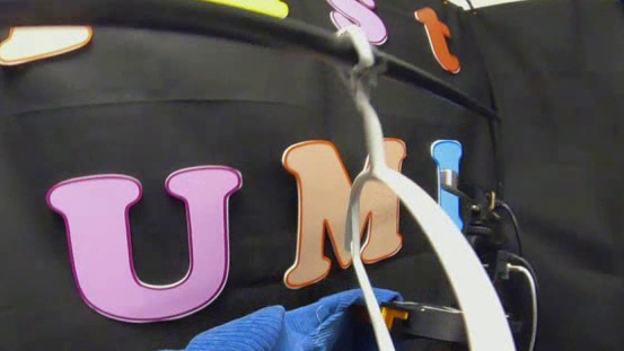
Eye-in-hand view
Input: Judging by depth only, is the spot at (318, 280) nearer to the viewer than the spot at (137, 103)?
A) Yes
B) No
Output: B) No
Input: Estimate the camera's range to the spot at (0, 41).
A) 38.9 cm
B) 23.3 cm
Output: A) 38.9 cm
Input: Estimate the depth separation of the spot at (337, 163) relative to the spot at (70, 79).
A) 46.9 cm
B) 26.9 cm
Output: B) 26.9 cm
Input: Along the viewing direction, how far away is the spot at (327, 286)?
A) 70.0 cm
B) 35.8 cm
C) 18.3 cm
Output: A) 70.0 cm
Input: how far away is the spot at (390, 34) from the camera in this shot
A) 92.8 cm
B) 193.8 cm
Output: A) 92.8 cm
